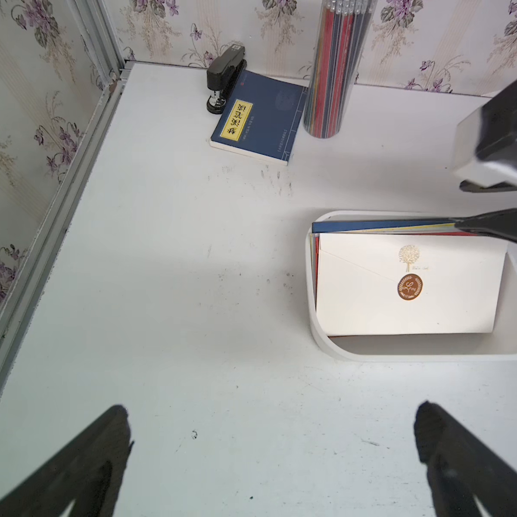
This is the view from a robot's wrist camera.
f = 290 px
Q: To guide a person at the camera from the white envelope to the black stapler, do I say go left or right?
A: left
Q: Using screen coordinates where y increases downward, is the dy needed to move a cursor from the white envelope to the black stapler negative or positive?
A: negative
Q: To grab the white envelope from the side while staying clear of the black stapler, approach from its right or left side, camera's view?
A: right
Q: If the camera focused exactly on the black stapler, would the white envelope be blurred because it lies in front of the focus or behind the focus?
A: in front of the focus
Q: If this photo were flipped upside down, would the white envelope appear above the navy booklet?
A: yes
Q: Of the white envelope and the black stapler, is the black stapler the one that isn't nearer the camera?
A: yes
